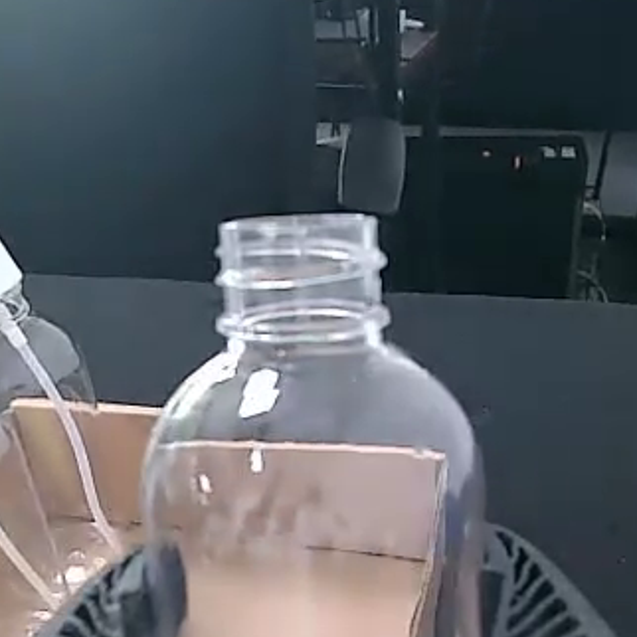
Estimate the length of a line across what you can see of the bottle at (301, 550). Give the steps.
Actual span ≈ 4.2 cm
Endpoints: (149, 550), (479, 550)
Apparent span = 479 − 149 = 330 px
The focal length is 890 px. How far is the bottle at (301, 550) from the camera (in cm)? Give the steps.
Distance from the camera = focal length × actual span ÷ apparent span = 890 × 4.2 ÷ 330 = 11.3 cm
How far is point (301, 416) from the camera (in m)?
0.109
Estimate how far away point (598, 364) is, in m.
0.389
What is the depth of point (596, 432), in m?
0.350
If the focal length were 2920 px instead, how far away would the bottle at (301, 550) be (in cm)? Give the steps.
Distance from the camera = focal length × actual span ÷ apparent span = 2920 × 4.2 ÷ 330 = 37.2 cm
